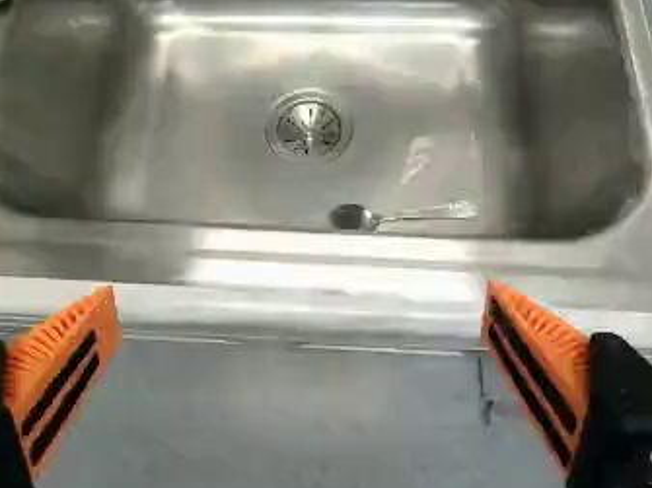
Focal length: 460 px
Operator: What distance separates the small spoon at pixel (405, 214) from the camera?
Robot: 56.4 cm
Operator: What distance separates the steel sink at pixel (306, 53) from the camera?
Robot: 61.7 cm
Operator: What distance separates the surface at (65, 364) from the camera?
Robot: 14.4 cm
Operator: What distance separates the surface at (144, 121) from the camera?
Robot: 58.1 cm
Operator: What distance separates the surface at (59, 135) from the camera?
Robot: 45.3 cm
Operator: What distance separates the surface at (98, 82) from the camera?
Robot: 51.1 cm
